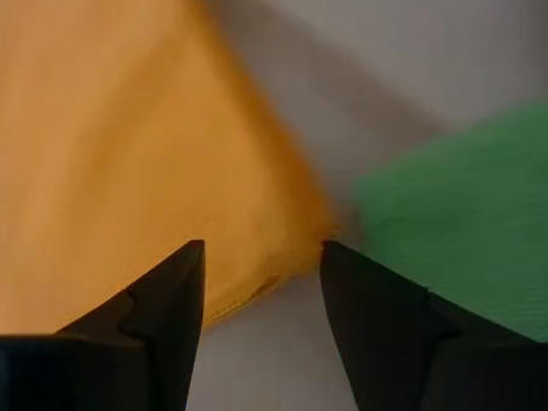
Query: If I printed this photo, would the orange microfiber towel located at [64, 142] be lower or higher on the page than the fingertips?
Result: higher
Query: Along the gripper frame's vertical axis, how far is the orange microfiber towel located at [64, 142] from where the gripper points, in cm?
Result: up by 2.4 cm
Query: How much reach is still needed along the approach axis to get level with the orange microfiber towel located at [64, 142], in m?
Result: about 0.045 m
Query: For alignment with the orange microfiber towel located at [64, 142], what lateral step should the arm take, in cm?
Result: left by 7.2 cm
